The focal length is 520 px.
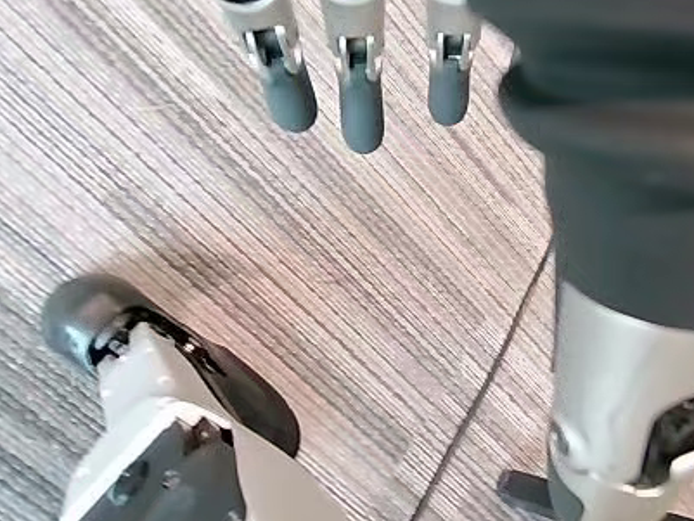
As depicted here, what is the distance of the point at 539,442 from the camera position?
0.467 meters

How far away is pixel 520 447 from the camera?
0.459 metres

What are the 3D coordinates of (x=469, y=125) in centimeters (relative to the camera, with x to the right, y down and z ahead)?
(12.2, -13.4, 49.9)

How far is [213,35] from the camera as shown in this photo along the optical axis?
42.9 centimetres

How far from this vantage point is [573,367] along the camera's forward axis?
0.228 feet

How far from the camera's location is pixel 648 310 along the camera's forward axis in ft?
0.190

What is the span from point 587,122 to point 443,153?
1.468 ft

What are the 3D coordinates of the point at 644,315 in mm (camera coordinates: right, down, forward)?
(36, 7, 59)

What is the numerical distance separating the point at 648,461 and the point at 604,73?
0.055m

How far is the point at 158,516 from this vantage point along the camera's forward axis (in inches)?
4.86

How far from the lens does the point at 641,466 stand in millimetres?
71

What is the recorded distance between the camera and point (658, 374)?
0.061m

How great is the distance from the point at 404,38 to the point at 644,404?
0.480m

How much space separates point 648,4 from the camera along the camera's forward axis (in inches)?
1.69

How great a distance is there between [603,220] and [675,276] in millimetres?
10

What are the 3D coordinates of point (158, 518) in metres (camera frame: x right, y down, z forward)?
(-0.041, 0.057, 0.123)
